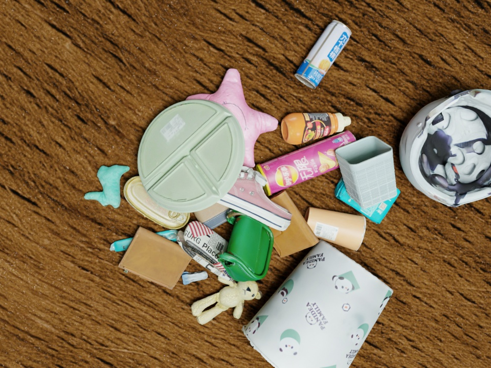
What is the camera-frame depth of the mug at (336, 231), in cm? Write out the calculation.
Opposite edges: (305, 218), (365, 228)
True size across the line of sight ≈ 13.4 cm
Size in the image = √((365 - 305)² + (228 - 218)²) = 61 px
Focal length ≈ 470 px
Distance from the camera = focal length · true size / size in the image = 470 · 13.4 / 61 = 103.2 cm
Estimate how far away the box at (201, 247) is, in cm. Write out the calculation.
Opposite edges: (177, 239), (232, 279)
True size across the line of sight ≈ 14.3 cm
Size in the image = √((232 - 177)² + (279 - 239)²) = 68 px
Distance from the camera = focal length · true size / size in the image = 470 · 14.3 / 68 = 98.8 cm
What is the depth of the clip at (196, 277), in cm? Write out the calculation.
Opposite edges: (181, 279), (206, 272)
True size across the line of sight ≈ 5.7 cm
Size in the image = √((206 - 181)² + (279 - 272)²) = 26 px
Distance from the camera = focal length · true size / size in the image = 470 · 5.7 / 26 = 103.0 cm
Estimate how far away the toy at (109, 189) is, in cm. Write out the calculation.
Opposite edges: (115, 164), (103, 206)
True size across the line of sight ≈ 8.9 cm
Size in the image = √((115 - 103)² + (206 - 164)²) = 44 px
Distance from the camera = focal length · true size / size in the image = 470 · 8.9 / 44 = 95.1 cm
